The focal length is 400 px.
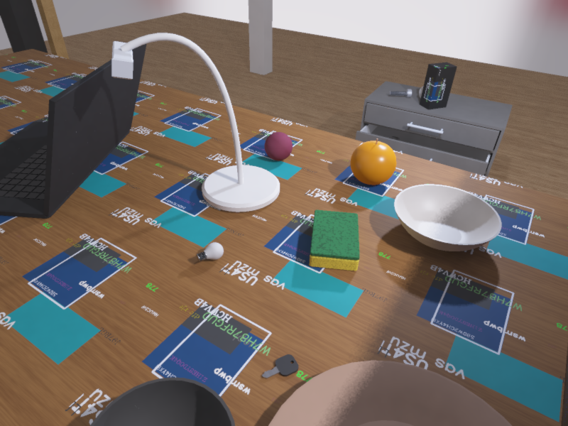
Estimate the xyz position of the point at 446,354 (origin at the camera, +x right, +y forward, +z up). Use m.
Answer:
(0.188, 0.468, -0.164)

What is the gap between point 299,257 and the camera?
596 millimetres

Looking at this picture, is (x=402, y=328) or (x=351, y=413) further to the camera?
(x=402, y=328)

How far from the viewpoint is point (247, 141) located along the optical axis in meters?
0.899

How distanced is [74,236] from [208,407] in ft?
1.246

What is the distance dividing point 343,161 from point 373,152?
0.409ft

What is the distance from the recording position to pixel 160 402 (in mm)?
385

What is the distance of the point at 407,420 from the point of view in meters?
0.400

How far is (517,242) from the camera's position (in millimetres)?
636

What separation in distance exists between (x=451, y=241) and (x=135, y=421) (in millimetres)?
496

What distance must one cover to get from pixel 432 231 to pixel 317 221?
19.0 cm

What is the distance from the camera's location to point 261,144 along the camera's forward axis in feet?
2.917

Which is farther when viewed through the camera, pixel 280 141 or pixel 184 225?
pixel 280 141

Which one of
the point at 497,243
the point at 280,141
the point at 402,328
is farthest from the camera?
the point at 280,141

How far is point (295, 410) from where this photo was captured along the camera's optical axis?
1.285 ft

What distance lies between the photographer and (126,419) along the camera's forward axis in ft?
1.216

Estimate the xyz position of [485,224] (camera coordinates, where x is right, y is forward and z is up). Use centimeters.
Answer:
(31.5, 62.9, -1.7)
